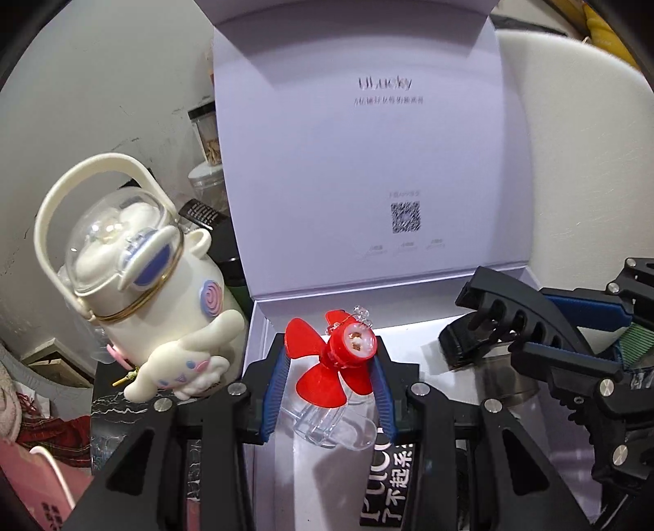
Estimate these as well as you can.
Prompt: So how far away from us is the spot at [442, 360] in this picture? [meters] Leave out the unit.
Response: 0.18

Prompt: How far is the spot at [209, 222] from where the picture was taken? [meters] Leave out the unit.
Response: 0.24

Prompt: please estimate depth for the spot at [481, 362]
[meters] Leave out the unit.
Response: 0.16

Prompt: In this picture, how far from the camera is the spot at [220, 170]? [meters] Leave out the unit.
Response: 0.25

Prompt: Give me the depth of the spot at [386, 363]. [meters] Leave out the unit.
Response: 0.09

Prompt: Along the viewing direction, how far away is the spot at [292, 363]? [meters] Leave out the unit.
Response: 0.17

Prompt: depth of the spot at [175, 391]
[meters] Leave out the unit.
Response: 0.13

